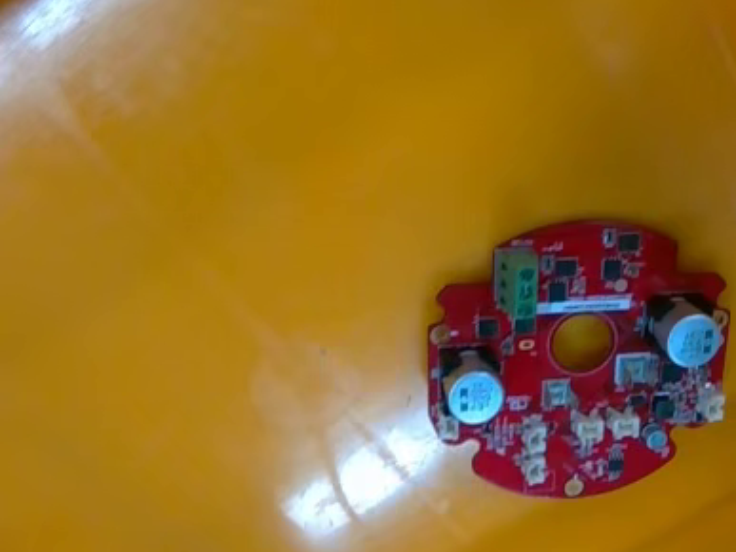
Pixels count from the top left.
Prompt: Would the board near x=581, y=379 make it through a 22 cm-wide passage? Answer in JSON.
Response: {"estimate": true}

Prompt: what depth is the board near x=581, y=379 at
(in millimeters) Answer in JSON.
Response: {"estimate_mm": 224}

